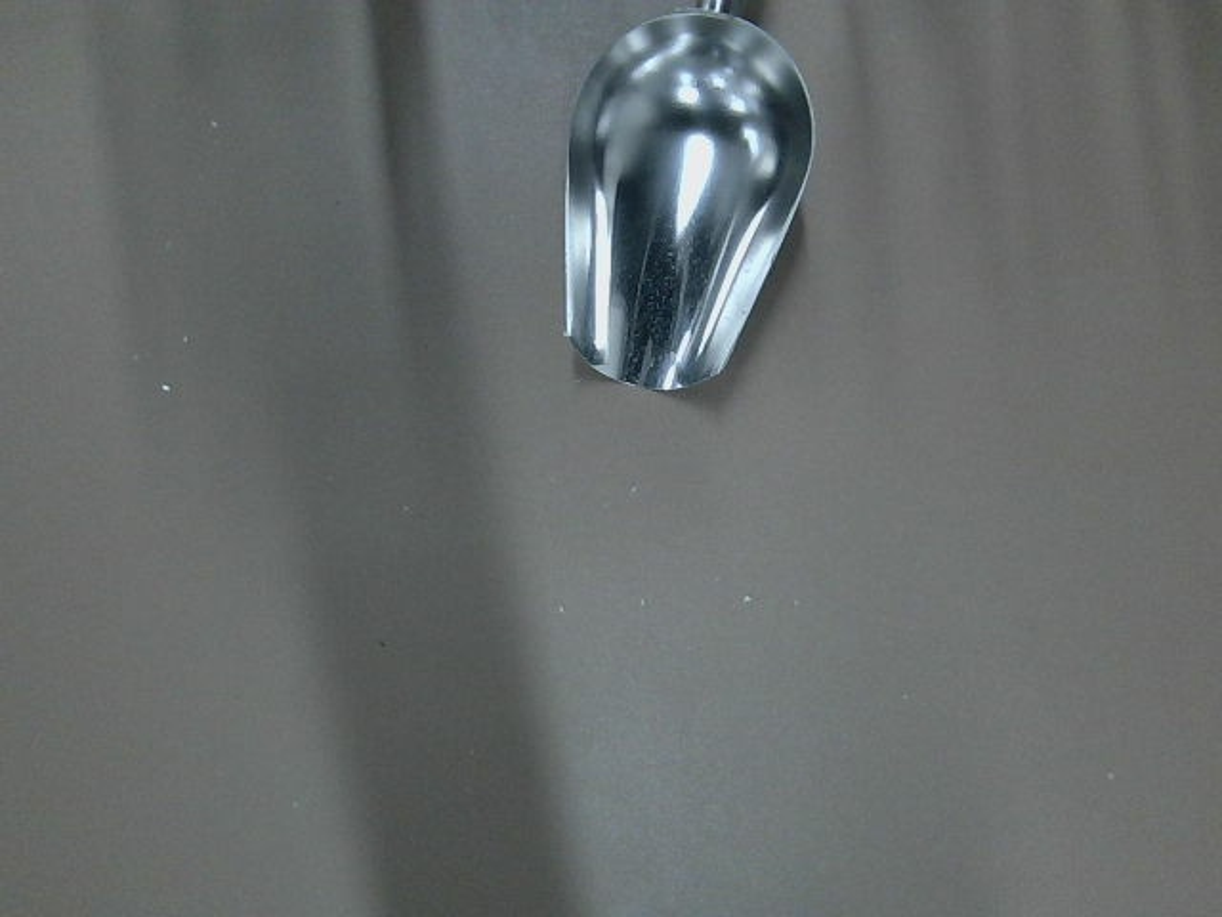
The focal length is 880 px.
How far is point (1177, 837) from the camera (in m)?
0.386
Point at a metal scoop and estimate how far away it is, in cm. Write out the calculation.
Position in the image: (684, 203)
Opposite edges: (566, 190), (801, 200)
Span in the image = sqrt((801 - 566)**2 + (200 - 190)**2) = 235 px
Actual span ~ 9.6 cm
Depth = focal length * actual span / span in the image = 880 * 9.6 / 235 = 35.9 cm
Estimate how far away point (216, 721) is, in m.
0.393
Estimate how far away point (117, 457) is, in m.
0.392
